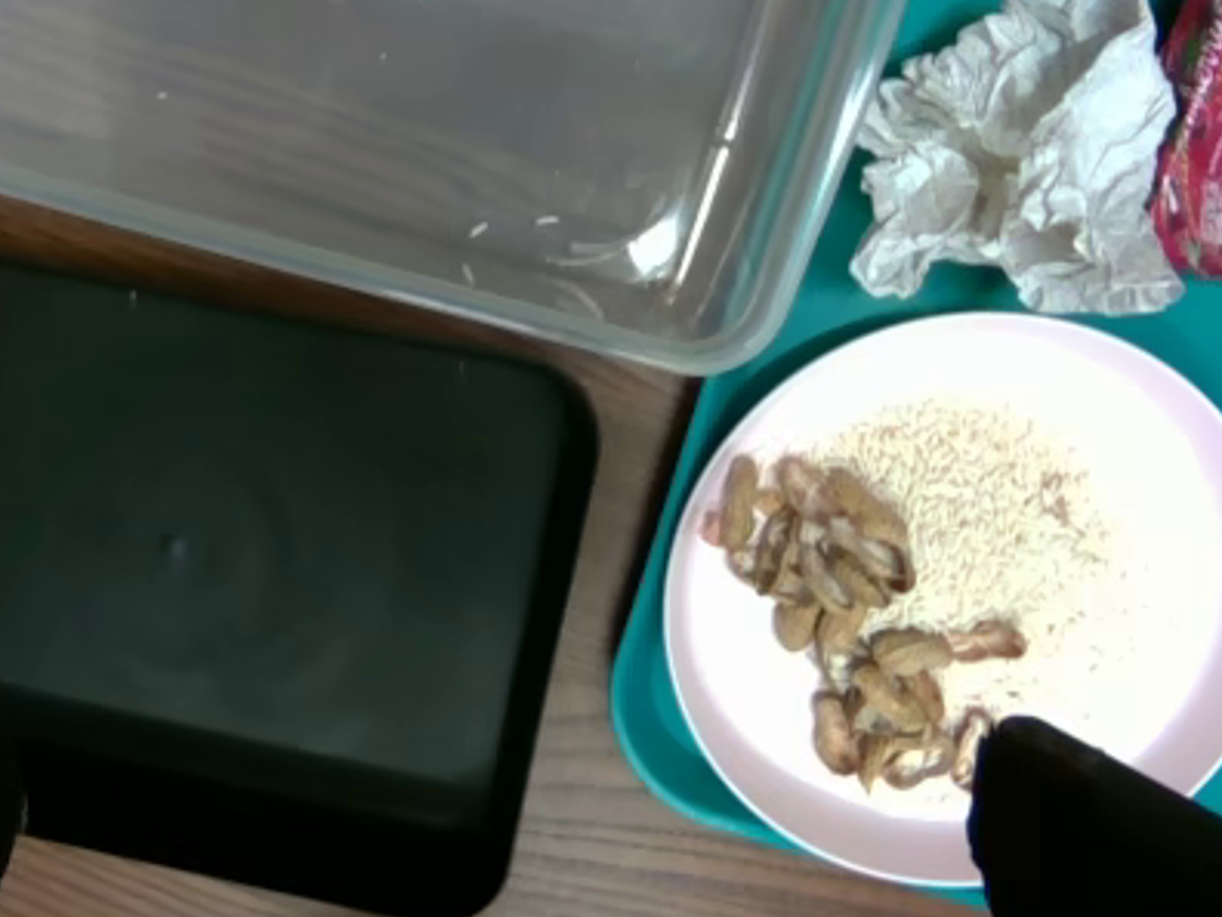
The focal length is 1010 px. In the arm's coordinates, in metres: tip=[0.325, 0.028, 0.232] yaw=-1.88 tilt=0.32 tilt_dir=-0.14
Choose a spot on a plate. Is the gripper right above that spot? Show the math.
Plate: pixel (1164, 458)
Spot straight below the gripper: (537, 406)
Offset right in the image: about 0.192 m
Offset up in the image: about -0.010 m
Image right, in the arm's axes = (cos(yaw), sin(yaw)) = (cos(-1.88), sin(-1.88)) = (-0.304, -0.953)
Image up, in the arm's axes = (-sin(yaw), cos(yaw)) = (0.953, -0.304)
Move = offset right * image right + offset up * image up = 0.192 * (-0.304, -0.953) + (-0.010) * (0.953, -0.304) = (-0.068, -0.180) m
Goal = tip + move = (0.325, 0.028) + (-0.068, -0.180) = (0.257, -0.152) m
Distance to move = sqrt((-0.068)^2 + (-0.180)^2) = 0.192 m
Lined up (within 0.02 m)? 0.192 >= 0.02, so no
